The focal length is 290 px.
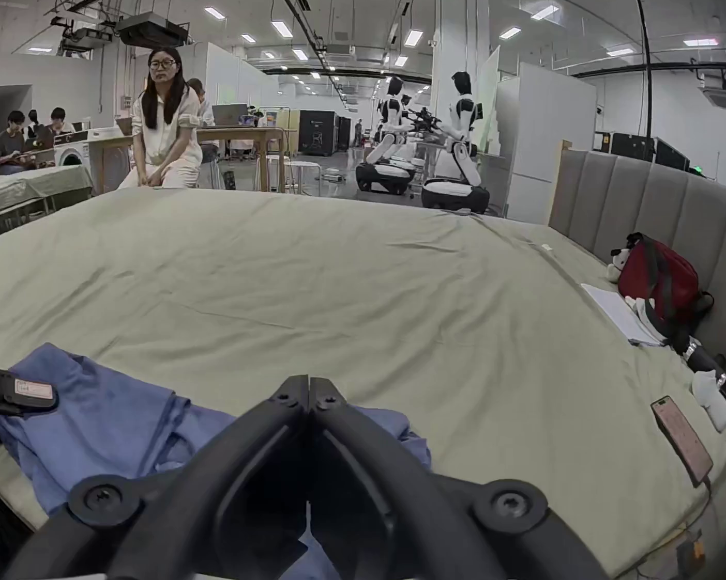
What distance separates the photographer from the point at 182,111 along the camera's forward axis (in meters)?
1.146

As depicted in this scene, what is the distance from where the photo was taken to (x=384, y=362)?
1.153ft

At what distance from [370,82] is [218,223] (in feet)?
25.935

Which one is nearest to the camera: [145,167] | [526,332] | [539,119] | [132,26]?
[526,332]

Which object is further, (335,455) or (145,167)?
(145,167)

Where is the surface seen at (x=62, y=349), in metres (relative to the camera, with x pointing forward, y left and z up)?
(0.233, 0.369, -0.094)

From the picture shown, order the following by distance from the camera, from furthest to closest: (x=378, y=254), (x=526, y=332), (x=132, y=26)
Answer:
(x=132, y=26), (x=378, y=254), (x=526, y=332)

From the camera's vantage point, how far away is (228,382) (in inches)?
11.07

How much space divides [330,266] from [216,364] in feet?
1.023

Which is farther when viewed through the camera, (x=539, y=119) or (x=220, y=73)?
(x=220, y=73)

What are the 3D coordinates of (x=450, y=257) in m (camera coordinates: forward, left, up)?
(0.672, -0.206, 0.070)

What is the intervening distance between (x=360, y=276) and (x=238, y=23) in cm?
856.4

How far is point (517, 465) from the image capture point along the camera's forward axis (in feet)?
0.773

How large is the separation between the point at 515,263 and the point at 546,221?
670 mm

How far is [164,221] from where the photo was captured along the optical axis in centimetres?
67.6

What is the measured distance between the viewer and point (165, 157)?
1198 millimetres

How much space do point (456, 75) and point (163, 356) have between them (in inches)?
131.24

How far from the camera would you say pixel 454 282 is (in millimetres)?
563

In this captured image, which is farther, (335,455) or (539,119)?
(539,119)

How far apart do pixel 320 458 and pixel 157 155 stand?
1698 mm

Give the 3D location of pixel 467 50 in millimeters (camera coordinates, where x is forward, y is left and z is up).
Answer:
(4270, -2286, 4517)

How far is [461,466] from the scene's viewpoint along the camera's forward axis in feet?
0.776

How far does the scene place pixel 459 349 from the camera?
1.268 feet
